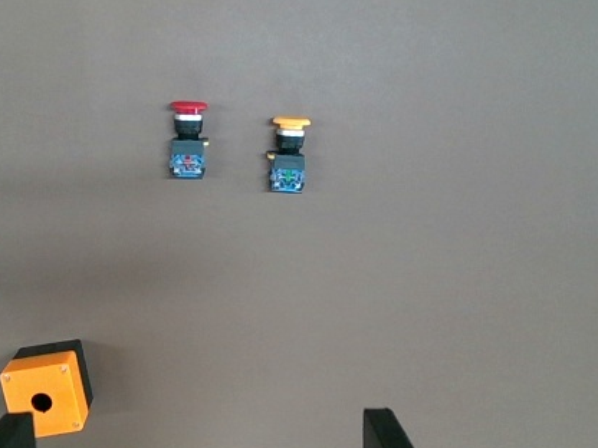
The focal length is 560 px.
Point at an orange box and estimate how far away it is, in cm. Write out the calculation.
Pixel: (46, 379)
Edge pixels: (38, 346), (54, 434)
Span in pixels = √((54 − 38)² + (434 − 346)²) = 89 px
Physical span ≈ 9.6 cm
Depth = focal length × physical span ÷ span in pixels = 560 × 9.6 ÷ 89 = 60.4 cm
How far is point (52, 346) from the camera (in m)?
0.623
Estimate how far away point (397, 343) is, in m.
0.650
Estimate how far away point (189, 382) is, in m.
0.645
